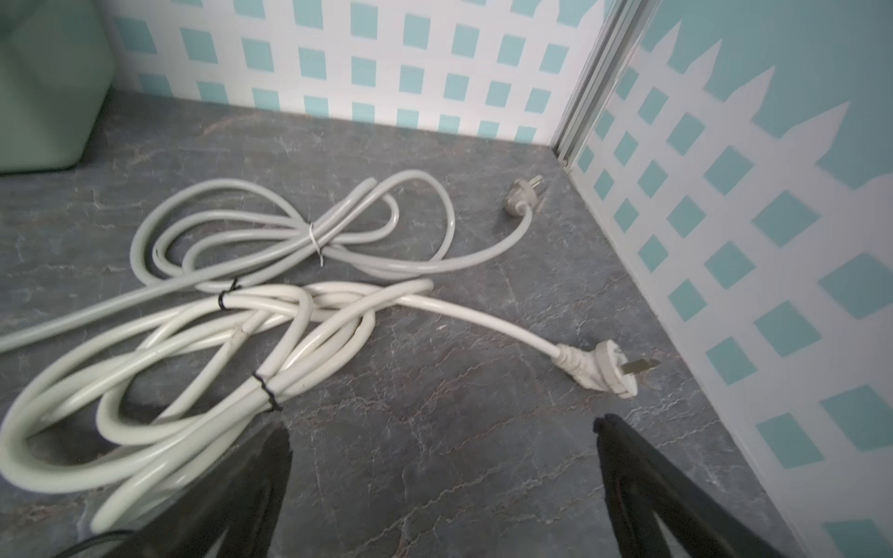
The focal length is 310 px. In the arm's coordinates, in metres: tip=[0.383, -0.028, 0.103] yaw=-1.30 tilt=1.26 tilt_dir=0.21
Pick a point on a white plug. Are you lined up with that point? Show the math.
White plug: at (609, 368)
Where the gripper would land if it went straight down: (409, 510)
Error right in the image ~ 0.122 m
Error up in the image ~ 0.071 m
Image right, in the arm's axes = (cos(yaw), sin(yaw)) = (cos(-1.30), sin(-1.30)) = (0.267, -0.964)
Image up, in the arm's axes = (-sin(yaw), cos(yaw)) = (0.964, 0.267)
Move = error right * image right + error up * image up = 0.122 * (0.267, -0.964) + 0.071 * (0.964, 0.267) = (0.101, -0.099) m
Target = tip + move = (0.383, -0.028) + (0.101, -0.099) = (0.484, -0.127) m
Distance to move = sqrt(0.101**2 + (-0.099)**2) = 0.141 m
Lined up (within 0.02 m)? 0.141 >= 0.02, so no
